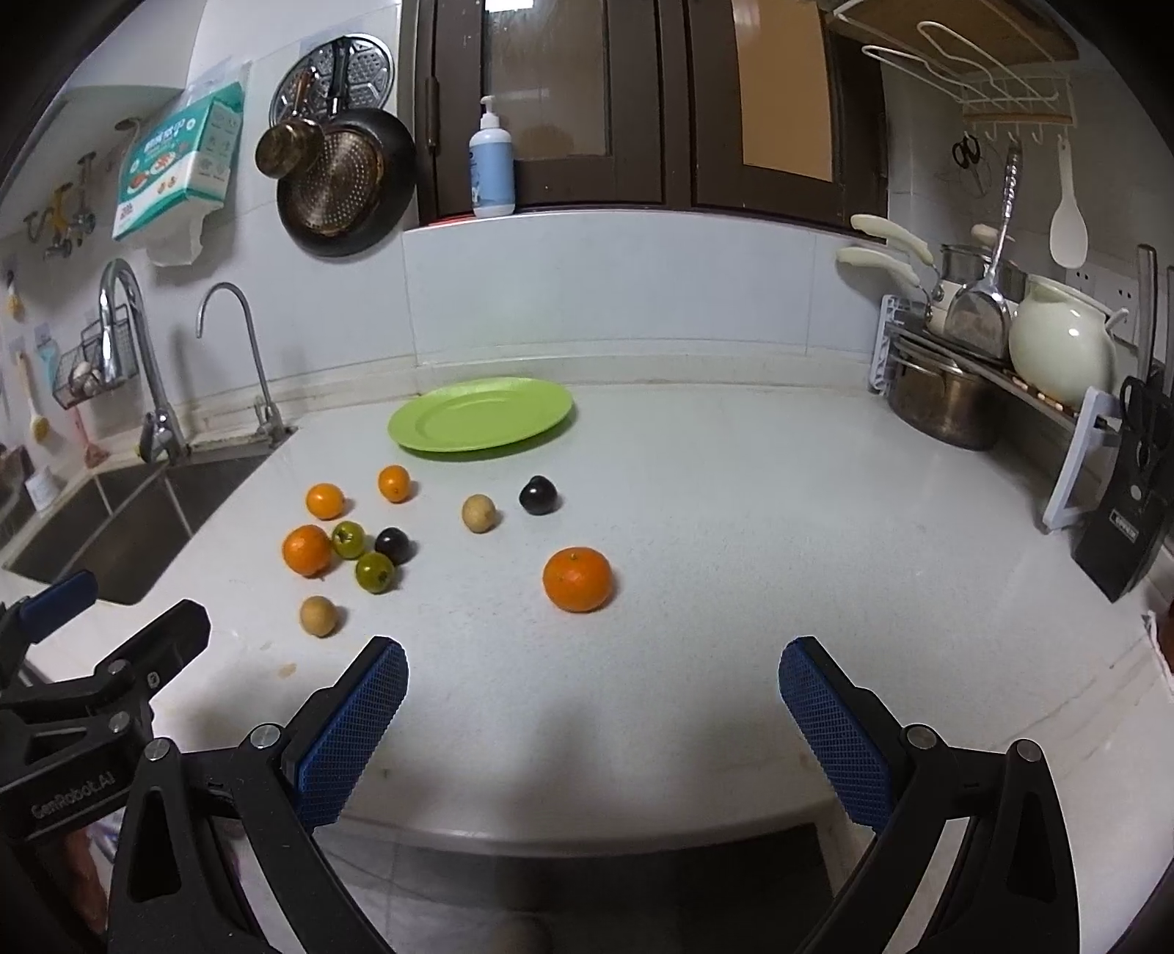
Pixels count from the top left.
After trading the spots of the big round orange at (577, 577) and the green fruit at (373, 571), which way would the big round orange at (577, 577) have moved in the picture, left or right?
Left
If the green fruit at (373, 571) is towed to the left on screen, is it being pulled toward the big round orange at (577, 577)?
No
